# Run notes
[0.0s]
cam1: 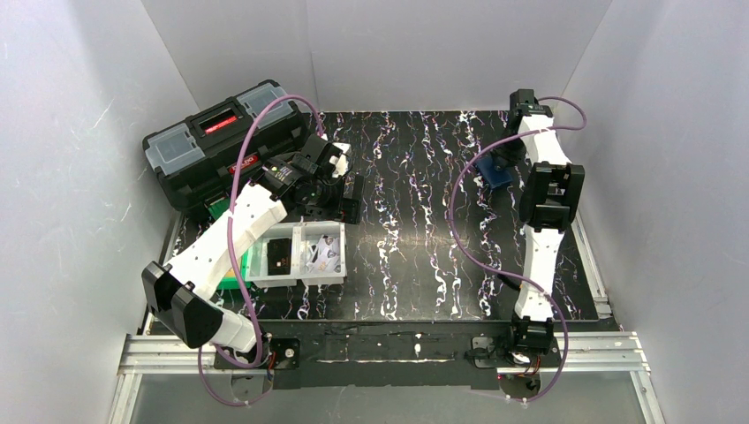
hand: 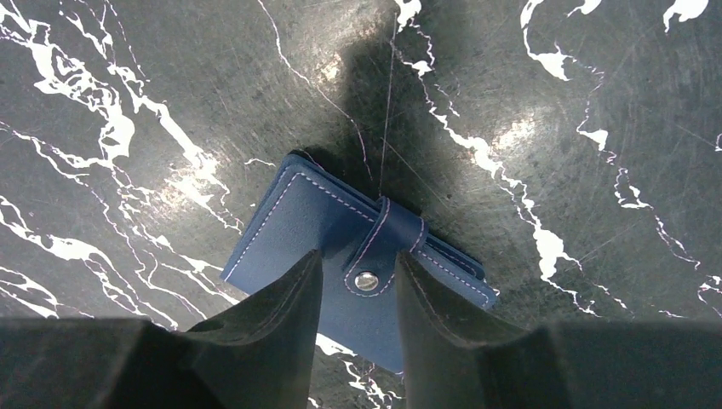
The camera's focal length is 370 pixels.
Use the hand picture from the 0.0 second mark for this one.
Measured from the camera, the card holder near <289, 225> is 0.15 m away.
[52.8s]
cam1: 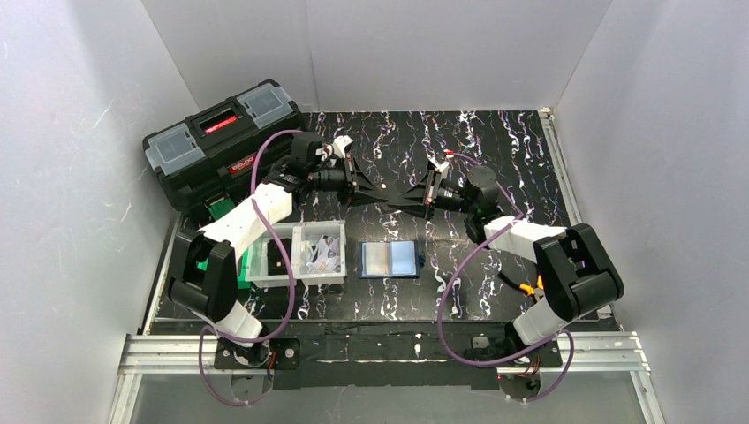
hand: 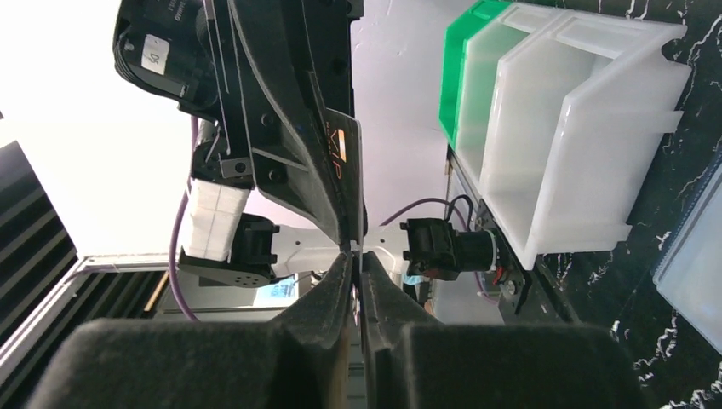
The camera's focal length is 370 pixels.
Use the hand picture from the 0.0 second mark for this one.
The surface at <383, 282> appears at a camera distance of 0.16 m.
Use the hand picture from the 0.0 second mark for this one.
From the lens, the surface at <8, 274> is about 0.21 m away.
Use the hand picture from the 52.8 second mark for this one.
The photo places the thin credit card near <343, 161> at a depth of 0.15 m.
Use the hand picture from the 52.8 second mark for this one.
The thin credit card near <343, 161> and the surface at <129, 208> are 0.86 m apart.
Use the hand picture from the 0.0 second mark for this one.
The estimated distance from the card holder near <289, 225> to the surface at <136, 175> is 0.08 m.
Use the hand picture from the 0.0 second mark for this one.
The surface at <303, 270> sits 0.12 m from the camera.
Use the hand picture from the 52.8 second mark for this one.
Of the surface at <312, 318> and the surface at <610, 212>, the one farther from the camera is the surface at <610, 212>.
